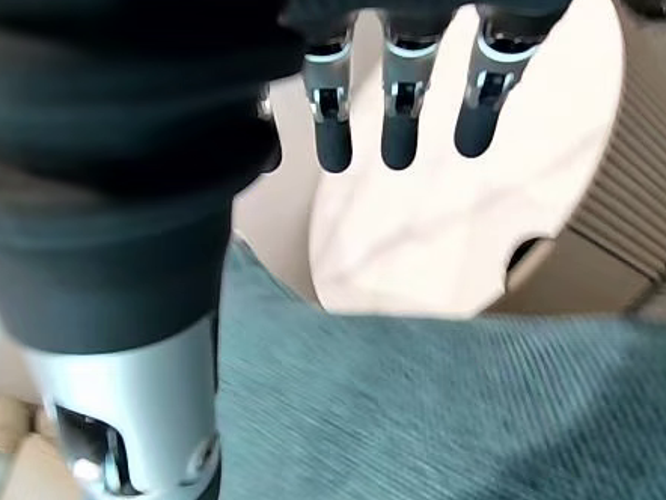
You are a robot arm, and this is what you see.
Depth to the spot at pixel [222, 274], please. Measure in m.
0.069 metres.
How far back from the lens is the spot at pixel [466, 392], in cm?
14.7 centimetres.
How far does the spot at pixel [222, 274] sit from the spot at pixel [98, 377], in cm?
2.1 centimetres.
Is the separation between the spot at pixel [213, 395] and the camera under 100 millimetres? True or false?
True.
